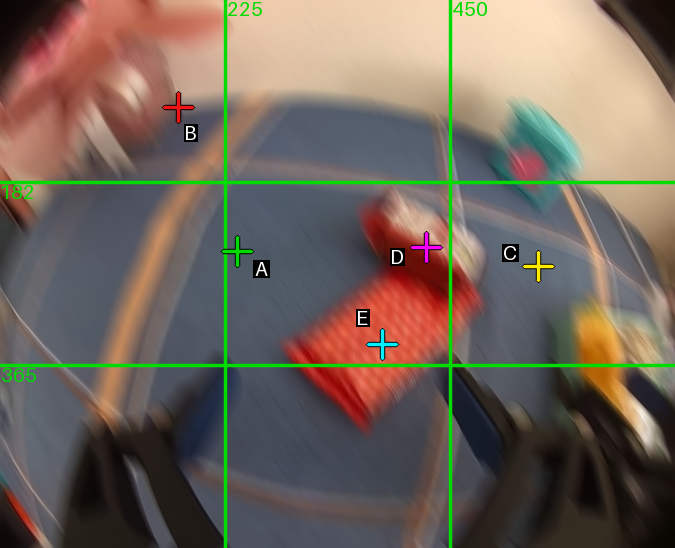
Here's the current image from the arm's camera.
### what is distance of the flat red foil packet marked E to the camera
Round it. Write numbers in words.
Fourteen centimetres

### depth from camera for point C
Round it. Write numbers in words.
Eighteen centimetres

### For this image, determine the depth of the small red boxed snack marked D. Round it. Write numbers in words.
Fourteen centimetres

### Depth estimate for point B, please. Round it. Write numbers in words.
Twenty-seven centimetres

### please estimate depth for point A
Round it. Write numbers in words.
Seventeen centimetres

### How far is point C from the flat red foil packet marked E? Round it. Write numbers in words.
Sixteen centimetres

